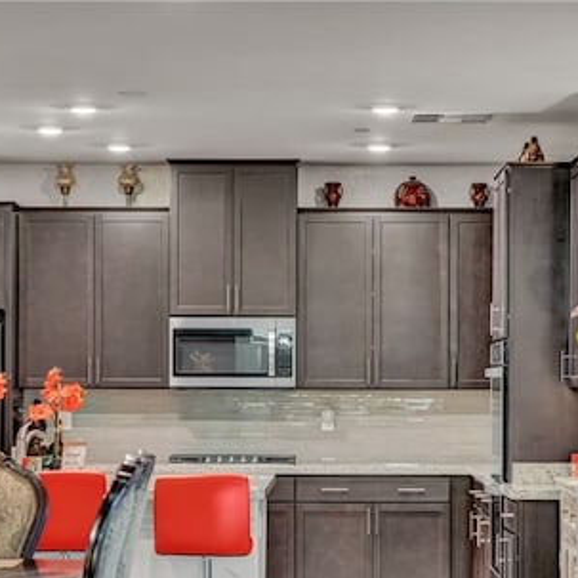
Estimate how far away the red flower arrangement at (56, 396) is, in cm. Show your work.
Edge pixels: (29, 407), (83, 406)
Actual size ~ 25.7 cm
Apparent size = sqrt((83 - 29)**2 + (407 - 406)**2) = 54 px
Focal length ~ 1360 px
Distance = focal length * actual size / apparent size = 1360 * 25.7 / 54 = 647.3 cm
